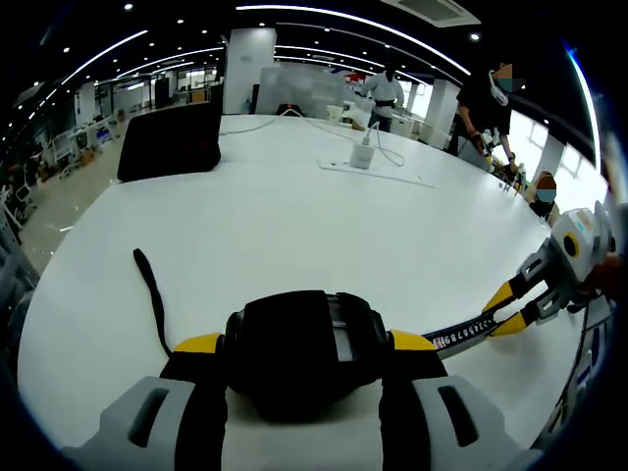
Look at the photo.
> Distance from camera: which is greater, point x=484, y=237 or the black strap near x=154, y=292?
point x=484, y=237
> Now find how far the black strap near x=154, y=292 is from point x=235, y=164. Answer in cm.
About 29.8 centimetres.
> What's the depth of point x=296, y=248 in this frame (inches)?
Maybe 8.9 inches.
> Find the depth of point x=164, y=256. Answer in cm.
The camera is 19.0 centimetres from point x=164, y=256.
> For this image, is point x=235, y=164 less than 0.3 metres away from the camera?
No
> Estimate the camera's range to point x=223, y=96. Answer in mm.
It's about 3829 millimetres away.
